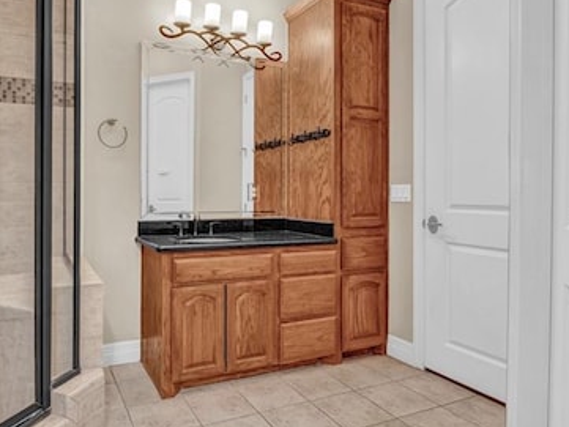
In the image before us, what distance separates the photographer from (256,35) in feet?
10.1

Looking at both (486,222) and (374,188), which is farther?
(374,188)

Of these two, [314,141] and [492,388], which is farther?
[314,141]

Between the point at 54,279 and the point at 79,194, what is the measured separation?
39cm

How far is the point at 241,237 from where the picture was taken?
2.90m

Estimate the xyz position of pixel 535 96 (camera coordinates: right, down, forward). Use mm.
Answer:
(778, -376, 1532)

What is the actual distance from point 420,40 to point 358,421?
7.05 feet

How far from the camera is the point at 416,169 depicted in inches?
111

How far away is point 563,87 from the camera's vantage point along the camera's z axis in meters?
1.48

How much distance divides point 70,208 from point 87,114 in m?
0.96

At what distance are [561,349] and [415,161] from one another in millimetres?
1523

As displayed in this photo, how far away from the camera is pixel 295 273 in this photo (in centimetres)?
268

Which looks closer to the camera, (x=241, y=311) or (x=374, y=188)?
(x=241, y=311)

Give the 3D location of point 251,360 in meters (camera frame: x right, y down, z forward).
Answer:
(-0.20, 0.82, 2.54)

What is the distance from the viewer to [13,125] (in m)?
1.79

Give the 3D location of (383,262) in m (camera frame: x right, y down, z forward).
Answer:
(0.62, 0.31, 3.06)

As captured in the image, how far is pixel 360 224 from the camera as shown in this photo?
115 inches

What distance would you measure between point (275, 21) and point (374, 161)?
49.3 inches

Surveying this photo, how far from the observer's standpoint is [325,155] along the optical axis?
284 cm

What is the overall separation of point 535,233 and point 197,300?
153 centimetres

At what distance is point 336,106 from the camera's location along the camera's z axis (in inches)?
109
